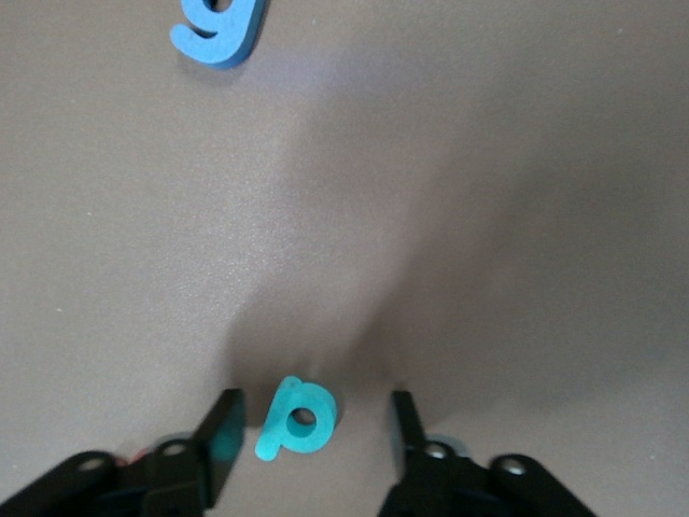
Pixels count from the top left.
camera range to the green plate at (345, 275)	no green plate in this image
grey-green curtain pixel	not in this picture
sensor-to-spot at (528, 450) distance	15.4 cm
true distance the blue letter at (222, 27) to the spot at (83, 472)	13.1 cm
